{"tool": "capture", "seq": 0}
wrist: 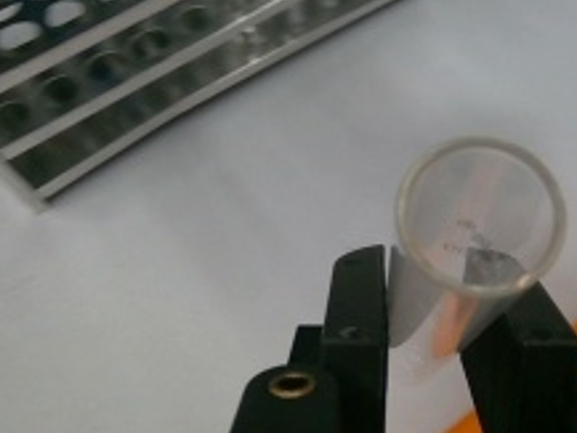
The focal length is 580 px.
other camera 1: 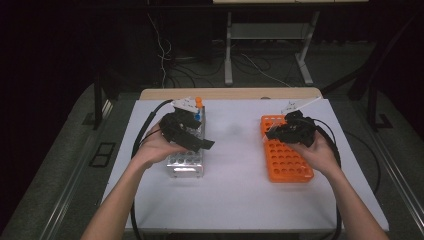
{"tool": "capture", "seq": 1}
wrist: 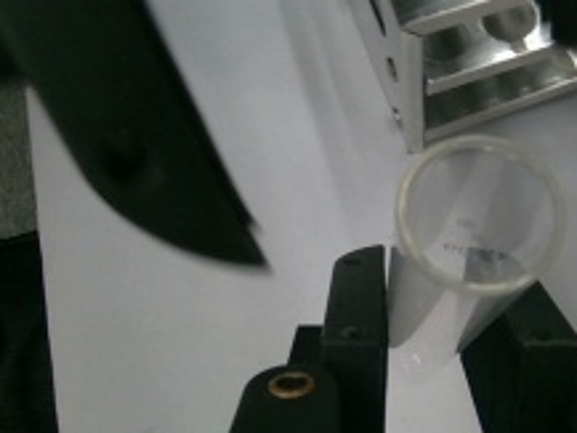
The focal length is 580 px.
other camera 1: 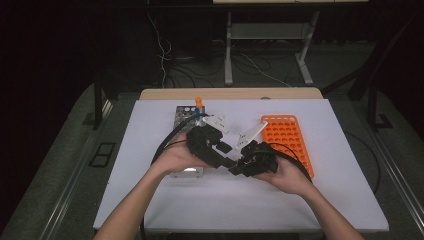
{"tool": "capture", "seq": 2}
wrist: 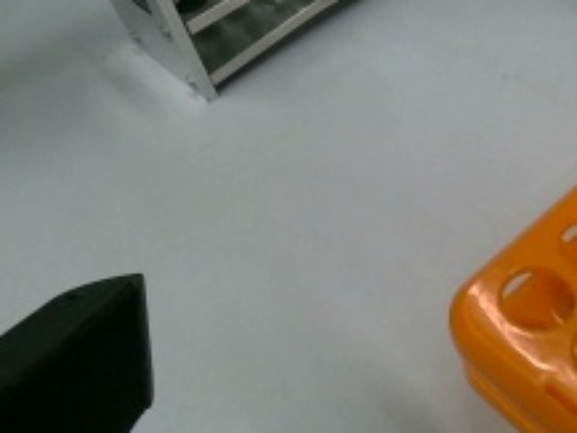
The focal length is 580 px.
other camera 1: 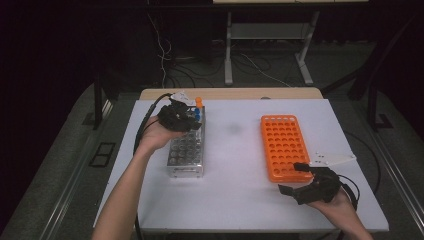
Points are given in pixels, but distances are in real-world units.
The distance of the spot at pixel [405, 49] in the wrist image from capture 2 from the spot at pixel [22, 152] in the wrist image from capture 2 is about 215 mm.
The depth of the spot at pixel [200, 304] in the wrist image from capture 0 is 255 mm.
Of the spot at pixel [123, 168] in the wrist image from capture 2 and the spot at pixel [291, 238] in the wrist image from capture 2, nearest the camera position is the spot at pixel [291, 238] in the wrist image from capture 2.
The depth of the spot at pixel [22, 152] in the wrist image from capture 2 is 338 mm.
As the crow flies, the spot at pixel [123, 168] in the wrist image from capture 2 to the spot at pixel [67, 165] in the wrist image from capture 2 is 35 mm.
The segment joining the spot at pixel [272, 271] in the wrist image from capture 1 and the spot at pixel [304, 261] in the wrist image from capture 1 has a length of 13 mm.
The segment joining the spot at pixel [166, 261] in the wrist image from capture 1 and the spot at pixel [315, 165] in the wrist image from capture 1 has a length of 69 mm.
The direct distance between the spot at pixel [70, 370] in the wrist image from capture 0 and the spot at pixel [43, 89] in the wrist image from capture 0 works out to 125 mm.
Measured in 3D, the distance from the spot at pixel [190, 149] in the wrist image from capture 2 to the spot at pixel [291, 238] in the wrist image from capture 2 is 87 mm.
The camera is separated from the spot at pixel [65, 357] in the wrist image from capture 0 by 253 mm.
